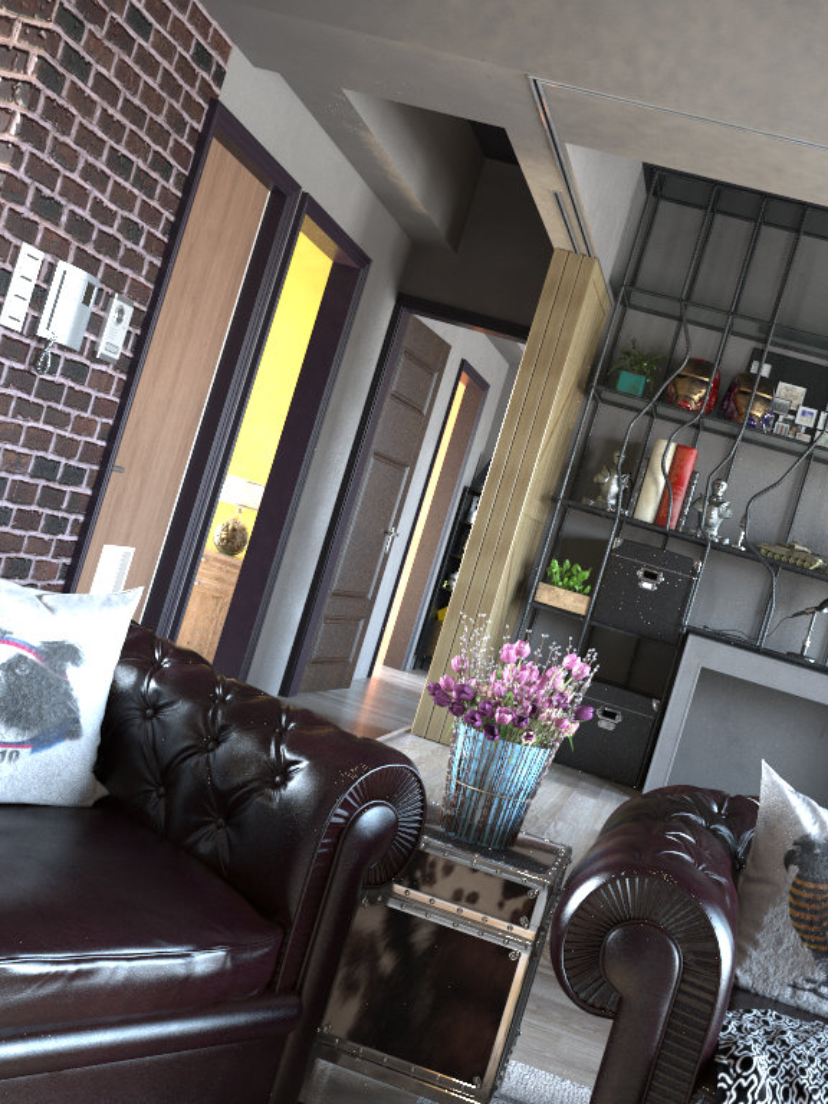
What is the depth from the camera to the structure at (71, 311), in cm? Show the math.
Edge pixels: (75, 266), (43, 375)
Real size across the view ≈ 37.4 cm
Size in the image = sqrt((75 - 43)^2 + (375 - 266)^2) = 114 px
Focal length ≈ 1270 px
Distance = focal length * real size / size in the image = 1270 * 37.4 / 114 = 416.6 cm
